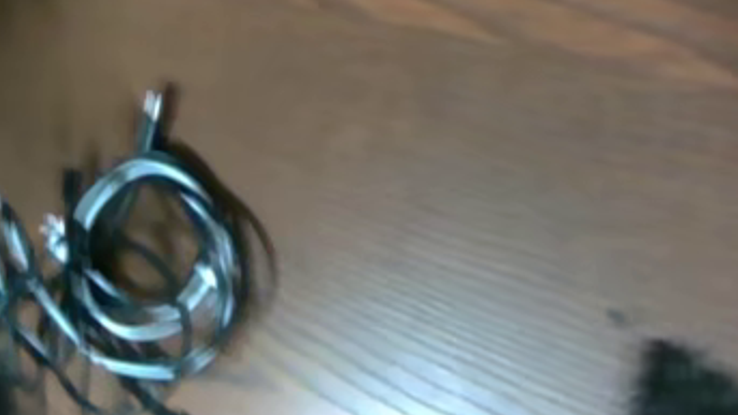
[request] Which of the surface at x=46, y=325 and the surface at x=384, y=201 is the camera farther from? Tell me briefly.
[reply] The surface at x=46, y=325 is further.
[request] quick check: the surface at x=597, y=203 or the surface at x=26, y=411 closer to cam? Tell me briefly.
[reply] The nearer one is the surface at x=597, y=203.
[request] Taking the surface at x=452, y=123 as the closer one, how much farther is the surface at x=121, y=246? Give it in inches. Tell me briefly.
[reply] by 2.8 in
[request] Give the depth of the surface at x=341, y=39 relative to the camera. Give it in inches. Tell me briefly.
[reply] Approximately 13.0 in.
